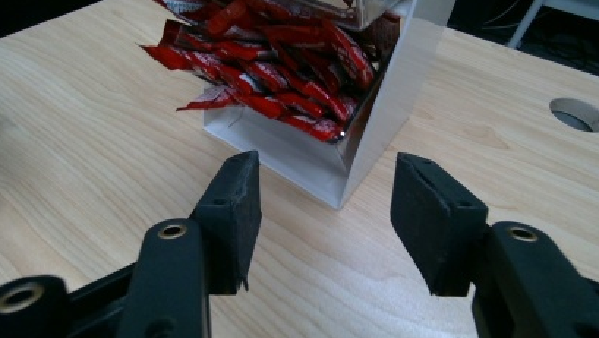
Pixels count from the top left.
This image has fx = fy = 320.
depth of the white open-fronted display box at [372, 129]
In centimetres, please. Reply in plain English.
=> Close to 19.0 centimetres.
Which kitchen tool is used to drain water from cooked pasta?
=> A colander
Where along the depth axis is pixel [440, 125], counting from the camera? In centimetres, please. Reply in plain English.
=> I'd estimate 28.5 centimetres.
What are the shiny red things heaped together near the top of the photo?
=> They are small, shiny red packets.
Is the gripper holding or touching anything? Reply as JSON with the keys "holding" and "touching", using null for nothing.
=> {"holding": null, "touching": null}
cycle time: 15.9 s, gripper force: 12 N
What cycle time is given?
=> 15.9 s
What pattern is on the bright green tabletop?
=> The tabletop isn't bright green; it is a pale wood colour with a wood-grain pattern.
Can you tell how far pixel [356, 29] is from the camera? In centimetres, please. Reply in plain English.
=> 12.7 centimetres from the camera.
